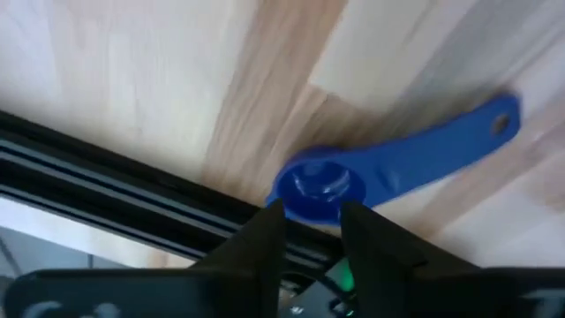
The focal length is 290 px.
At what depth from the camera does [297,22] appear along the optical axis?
0.128 metres

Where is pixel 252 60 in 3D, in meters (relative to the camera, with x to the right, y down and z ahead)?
(-0.016, -0.051, 0.143)

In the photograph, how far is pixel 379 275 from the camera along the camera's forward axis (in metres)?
0.072

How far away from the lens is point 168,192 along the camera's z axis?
20.1 centimetres

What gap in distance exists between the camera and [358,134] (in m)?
0.163

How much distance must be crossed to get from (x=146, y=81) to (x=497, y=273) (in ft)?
0.568

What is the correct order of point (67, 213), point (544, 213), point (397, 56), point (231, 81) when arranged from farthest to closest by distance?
point (67, 213) > point (544, 213) > point (231, 81) > point (397, 56)

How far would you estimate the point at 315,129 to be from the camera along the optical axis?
0.165 m

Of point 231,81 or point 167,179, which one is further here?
point 167,179

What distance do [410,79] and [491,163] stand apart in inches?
2.97

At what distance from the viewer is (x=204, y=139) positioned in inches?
7.19

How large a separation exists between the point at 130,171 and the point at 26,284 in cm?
18.2

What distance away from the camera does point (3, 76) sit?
172 mm

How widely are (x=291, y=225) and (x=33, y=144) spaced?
0.183 meters

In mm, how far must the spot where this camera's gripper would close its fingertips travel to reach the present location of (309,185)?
62

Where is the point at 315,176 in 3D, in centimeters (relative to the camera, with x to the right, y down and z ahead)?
(1.8, 0.8, 16.9)

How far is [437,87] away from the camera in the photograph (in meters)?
0.138

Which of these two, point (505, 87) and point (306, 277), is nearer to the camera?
point (505, 87)

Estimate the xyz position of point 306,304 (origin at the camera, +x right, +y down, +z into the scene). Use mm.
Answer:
(18, 118, 237)

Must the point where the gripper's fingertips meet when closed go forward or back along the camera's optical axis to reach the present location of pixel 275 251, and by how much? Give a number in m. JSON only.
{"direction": "back", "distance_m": 0.034}

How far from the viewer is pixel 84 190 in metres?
0.218

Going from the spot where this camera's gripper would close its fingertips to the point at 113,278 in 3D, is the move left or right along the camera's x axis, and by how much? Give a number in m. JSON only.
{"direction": "left", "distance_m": 0.031}

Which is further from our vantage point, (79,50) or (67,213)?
(67,213)

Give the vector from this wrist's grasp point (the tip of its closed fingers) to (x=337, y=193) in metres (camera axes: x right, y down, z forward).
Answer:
(0.021, -0.001, 0.059)

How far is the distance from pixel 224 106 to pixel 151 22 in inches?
2.11

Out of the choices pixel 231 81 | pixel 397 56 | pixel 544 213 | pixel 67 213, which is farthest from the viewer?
pixel 67 213

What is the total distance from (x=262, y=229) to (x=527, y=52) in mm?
136
